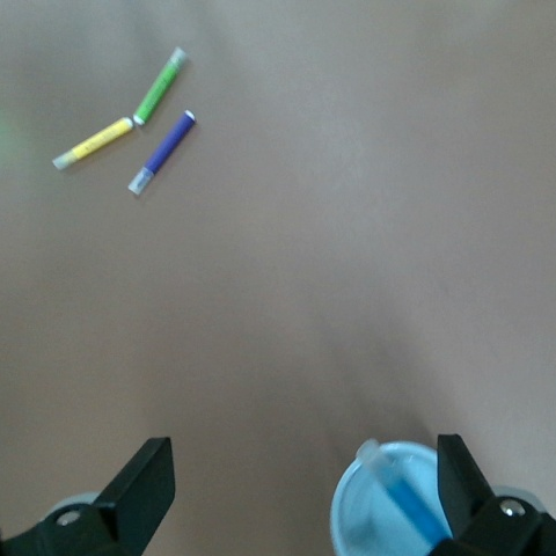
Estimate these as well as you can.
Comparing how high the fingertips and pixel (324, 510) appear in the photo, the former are higher.
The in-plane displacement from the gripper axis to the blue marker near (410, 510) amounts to 6.3 cm to the right and 11.0 cm down.
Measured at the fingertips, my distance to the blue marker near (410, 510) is 17.6 cm.
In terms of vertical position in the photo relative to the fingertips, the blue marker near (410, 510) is further down.
